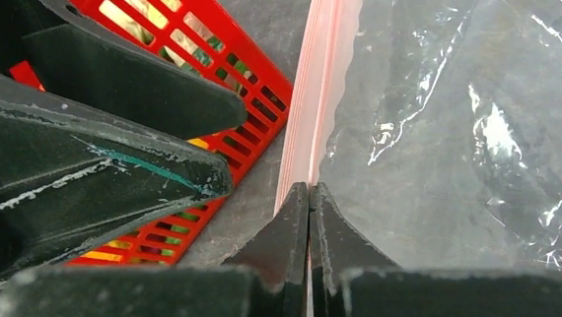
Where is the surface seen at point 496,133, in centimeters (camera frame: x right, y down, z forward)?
(15.5, -1.8, 29.3)

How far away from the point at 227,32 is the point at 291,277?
29.5 cm

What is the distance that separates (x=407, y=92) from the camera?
1.169 ft

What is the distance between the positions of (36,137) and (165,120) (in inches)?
2.70

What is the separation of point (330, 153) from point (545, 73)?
7.15 inches

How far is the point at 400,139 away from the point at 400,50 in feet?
0.294

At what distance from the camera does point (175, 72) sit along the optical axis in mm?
179

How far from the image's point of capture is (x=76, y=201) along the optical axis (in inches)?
5.35

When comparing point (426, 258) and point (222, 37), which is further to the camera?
point (222, 37)

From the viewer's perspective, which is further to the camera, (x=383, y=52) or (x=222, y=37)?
(x=383, y=52)

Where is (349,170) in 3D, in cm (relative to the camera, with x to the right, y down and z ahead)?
(6.0, 1.0, 36.4)

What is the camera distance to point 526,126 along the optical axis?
11.06 inches

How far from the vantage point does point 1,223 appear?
138 millimetres

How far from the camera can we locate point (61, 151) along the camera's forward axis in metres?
0.127

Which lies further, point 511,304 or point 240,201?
point 240,201

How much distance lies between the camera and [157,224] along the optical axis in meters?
0.410

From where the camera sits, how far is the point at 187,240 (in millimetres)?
439

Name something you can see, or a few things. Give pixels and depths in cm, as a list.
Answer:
- zip-top bag [510, 102]: 29.5 cm
